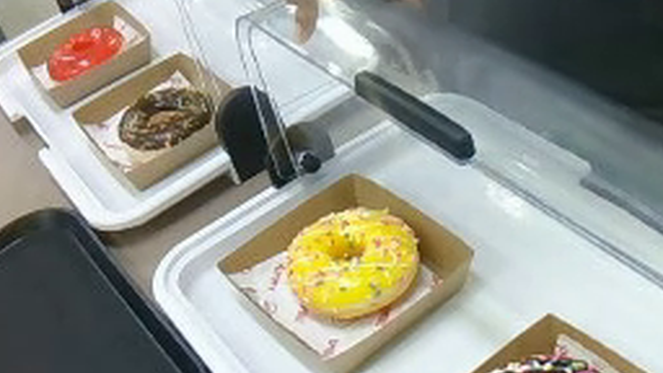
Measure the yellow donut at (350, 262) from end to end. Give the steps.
Physical span ≈ 8.9 cm
Edge pixels: (288, 265), (418, 265)
Span in the image = 418 - 288 = 130 px
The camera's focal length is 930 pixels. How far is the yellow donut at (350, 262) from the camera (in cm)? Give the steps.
Depth = focal length * physical span / span in the image = 930 * 8.9 / 130 = 63.7 cm
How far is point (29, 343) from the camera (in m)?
0.673
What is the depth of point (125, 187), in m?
0.779
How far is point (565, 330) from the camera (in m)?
0.560
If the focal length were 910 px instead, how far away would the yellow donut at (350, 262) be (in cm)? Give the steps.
Depth = focal length * physical span / span in the image = 910 * 8.9 / 130 = 62.3 cm
